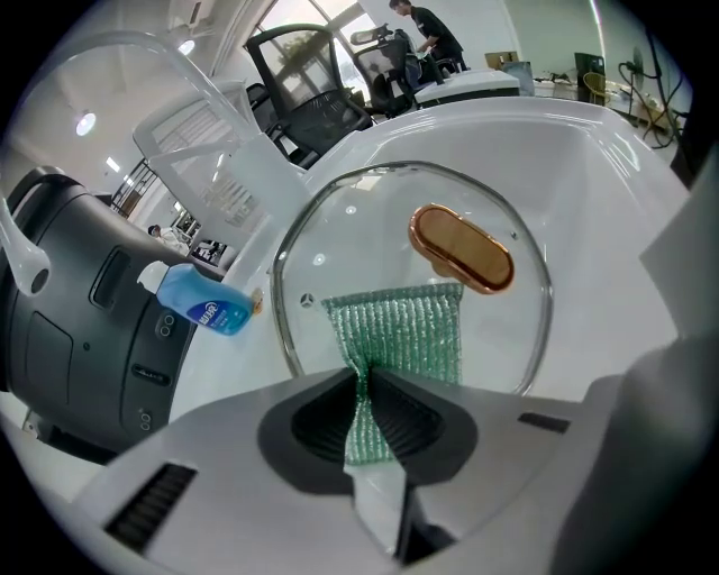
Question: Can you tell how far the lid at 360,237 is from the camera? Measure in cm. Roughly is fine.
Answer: 19 cm.

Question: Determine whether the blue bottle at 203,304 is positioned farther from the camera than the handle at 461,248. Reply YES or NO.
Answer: YES.

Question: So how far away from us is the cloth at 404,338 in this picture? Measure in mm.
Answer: 109 mm.

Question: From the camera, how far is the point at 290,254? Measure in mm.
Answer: 168 mm.

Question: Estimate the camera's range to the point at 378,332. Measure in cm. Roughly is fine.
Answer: 11 cm.

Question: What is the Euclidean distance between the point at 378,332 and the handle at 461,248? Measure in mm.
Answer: 74 mm.

